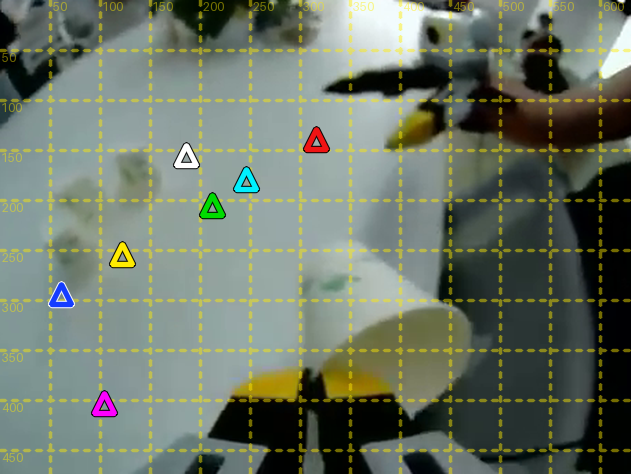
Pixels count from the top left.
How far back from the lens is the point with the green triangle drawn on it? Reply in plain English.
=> 0.373 m.
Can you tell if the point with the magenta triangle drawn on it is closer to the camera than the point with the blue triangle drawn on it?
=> yep
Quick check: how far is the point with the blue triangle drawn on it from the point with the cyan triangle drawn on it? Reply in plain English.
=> I'd say 0.312 m.
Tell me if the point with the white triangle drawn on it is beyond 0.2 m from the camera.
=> yep
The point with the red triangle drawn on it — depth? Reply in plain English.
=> It's about 0.463 m away.
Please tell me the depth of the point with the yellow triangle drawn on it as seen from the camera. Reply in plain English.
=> Roughly 0.318 m from the viewpoint.
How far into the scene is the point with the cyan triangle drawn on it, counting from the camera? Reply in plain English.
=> It's roughly 0.403 m from the lens.
